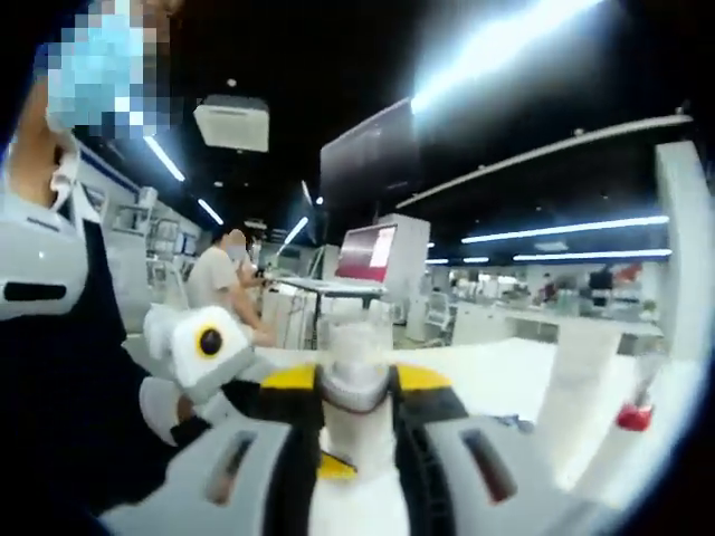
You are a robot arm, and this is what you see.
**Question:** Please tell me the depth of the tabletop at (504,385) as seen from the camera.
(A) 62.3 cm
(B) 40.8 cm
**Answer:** (B)

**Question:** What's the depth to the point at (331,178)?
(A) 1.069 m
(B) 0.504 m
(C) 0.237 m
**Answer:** (A)

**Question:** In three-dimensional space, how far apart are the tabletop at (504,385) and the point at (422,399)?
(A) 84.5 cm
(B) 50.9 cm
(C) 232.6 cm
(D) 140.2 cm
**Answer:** (B)

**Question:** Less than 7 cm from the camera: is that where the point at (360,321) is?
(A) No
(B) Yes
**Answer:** (A)

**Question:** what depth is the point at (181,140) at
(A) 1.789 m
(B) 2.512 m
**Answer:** (B)

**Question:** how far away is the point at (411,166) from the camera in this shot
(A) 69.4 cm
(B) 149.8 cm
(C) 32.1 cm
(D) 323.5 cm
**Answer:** (A)

